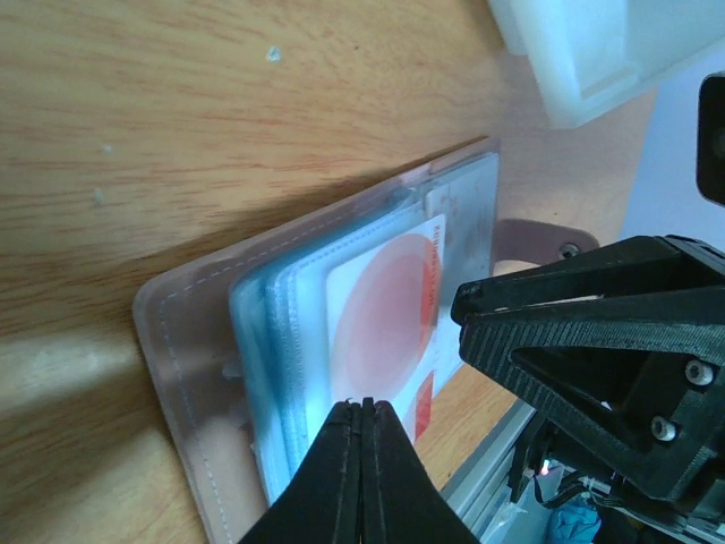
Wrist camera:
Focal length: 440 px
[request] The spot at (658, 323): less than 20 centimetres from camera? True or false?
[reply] true
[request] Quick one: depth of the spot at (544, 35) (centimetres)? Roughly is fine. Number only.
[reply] 12
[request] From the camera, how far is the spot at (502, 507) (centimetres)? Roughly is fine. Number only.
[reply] 38
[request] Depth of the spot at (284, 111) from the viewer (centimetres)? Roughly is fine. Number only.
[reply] 9
